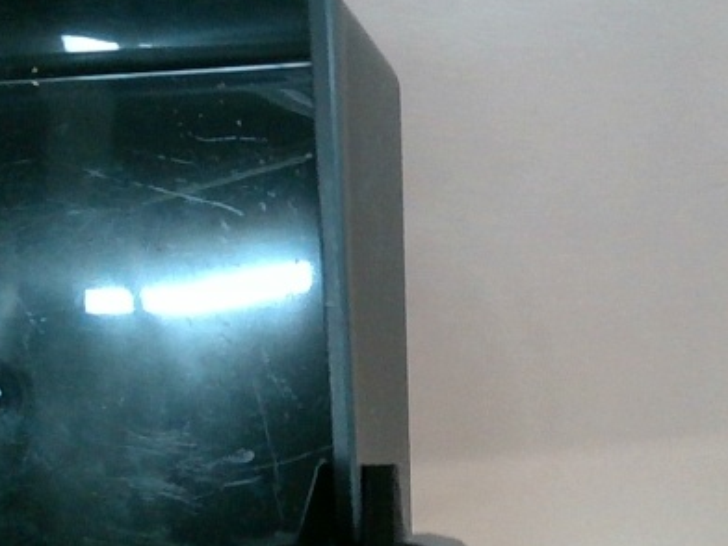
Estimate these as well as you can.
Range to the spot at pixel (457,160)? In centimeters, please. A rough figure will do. Its depth is about 35 centimeters.
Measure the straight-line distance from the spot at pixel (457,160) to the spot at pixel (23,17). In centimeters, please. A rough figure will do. Close to 22 centimeters.
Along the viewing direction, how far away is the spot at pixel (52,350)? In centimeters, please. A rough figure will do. 25 centimeters, roughly.
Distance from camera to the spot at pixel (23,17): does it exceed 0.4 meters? no
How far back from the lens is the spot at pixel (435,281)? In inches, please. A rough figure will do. Depth: 15 inches.
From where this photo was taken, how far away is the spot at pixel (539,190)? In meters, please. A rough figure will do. It's roughly 0.36 meters from the lens.
